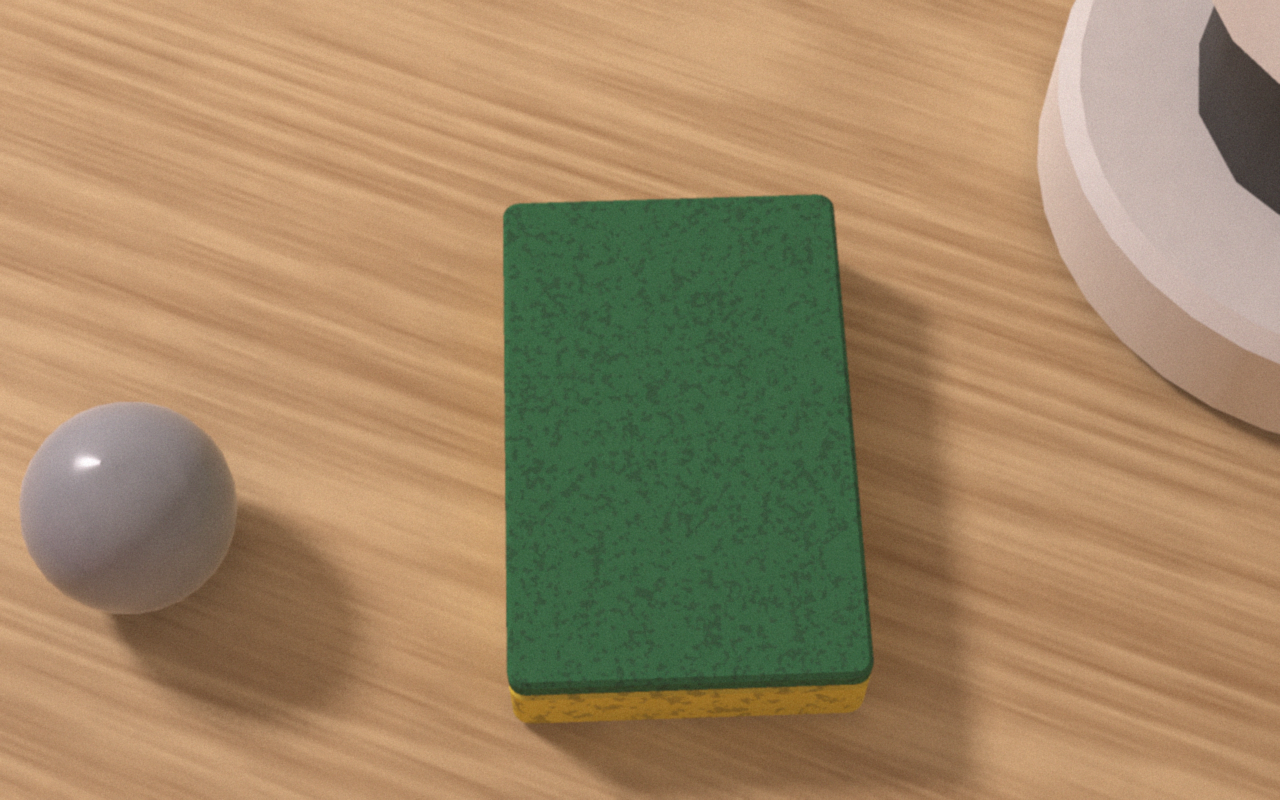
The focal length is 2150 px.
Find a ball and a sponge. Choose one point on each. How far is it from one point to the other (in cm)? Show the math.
Ball: at (128, 507), depth ≈ 41.3 cm
Sponge: at (680, 462), depth ≈ 43.6 cm
Difference in the image plane ≈ 10.7 cm
Depth difference = 43.6 - 41.3 = 2.3 cm
Total distance = √(difference in the image plane² + depth difference²) = √(10.7² + 2.3²) = 10.9 cm
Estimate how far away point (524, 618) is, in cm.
42.1
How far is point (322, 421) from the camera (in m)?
0.467
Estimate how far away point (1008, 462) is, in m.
0.462
